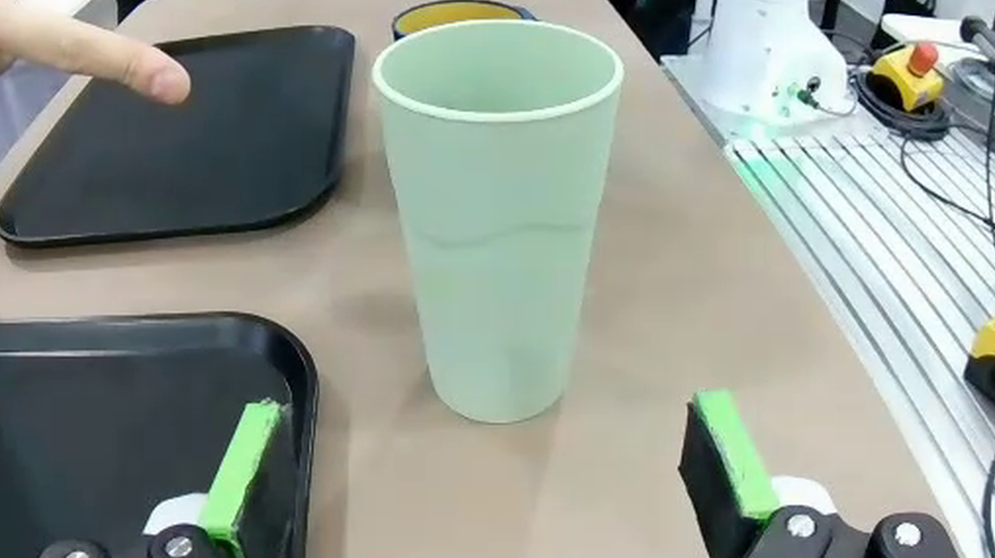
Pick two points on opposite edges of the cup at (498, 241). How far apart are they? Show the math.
Physical span ≈ 17.1 cm
Edge pixels: (498, 22), (498, 421)
Span in pixels = 421 - 22 = 399 px
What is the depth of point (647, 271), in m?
0.40
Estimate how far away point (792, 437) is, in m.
0.30
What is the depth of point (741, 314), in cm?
36.6
